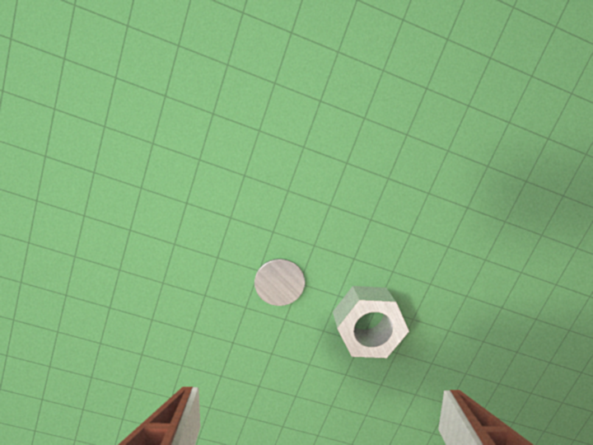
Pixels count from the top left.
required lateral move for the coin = left
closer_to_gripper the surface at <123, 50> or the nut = the nut
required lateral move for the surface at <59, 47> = left
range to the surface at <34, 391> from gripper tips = 144 mm
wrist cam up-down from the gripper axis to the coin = 9 mm up
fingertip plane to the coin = 62 mm
